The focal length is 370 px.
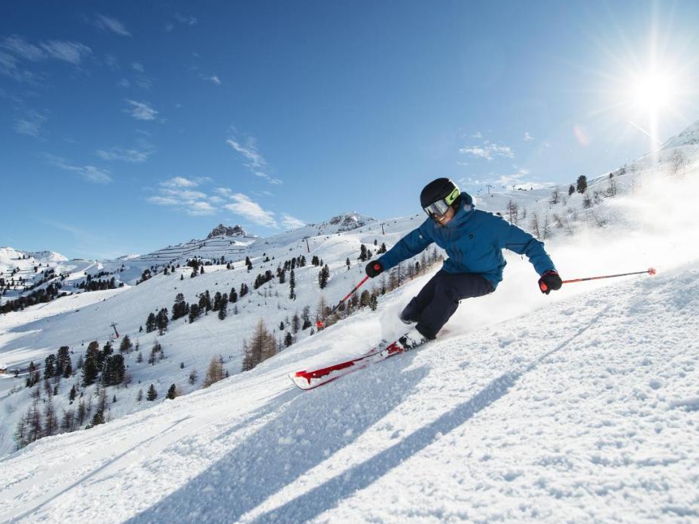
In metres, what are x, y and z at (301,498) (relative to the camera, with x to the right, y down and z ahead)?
(-0.26, 1.37, 2.14)

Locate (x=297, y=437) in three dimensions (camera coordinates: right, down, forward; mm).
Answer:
(-395, 1388, 2932)

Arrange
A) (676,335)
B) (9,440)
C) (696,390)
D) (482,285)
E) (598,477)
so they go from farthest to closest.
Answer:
(9,440) → (482,285) → (676,335) → (696,390) → (598,477)

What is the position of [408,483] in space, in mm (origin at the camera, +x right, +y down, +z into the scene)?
(323, 1183, 1934)

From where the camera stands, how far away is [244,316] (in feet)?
265

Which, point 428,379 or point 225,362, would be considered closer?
point 428,379

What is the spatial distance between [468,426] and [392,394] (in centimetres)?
98

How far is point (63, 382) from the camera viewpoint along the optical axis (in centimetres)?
6975

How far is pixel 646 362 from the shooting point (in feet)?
7.45

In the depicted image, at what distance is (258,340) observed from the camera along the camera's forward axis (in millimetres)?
48455

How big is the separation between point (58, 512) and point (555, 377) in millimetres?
3734

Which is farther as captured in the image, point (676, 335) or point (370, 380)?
point (370, 380)

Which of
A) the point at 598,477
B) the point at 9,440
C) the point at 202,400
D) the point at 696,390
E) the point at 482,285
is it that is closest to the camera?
the point at 598,477

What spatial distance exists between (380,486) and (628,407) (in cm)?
143

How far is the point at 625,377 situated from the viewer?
87.0 inches

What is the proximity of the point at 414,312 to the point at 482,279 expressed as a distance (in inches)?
39.6

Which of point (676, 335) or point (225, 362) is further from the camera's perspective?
point (225, 362)

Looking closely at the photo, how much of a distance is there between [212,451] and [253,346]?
158 feet

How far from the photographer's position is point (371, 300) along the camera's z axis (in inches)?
695

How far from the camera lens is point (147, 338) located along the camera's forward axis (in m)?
82.3

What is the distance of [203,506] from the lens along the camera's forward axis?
2385 mm

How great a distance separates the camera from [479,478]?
179 cm

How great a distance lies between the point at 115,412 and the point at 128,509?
194ft
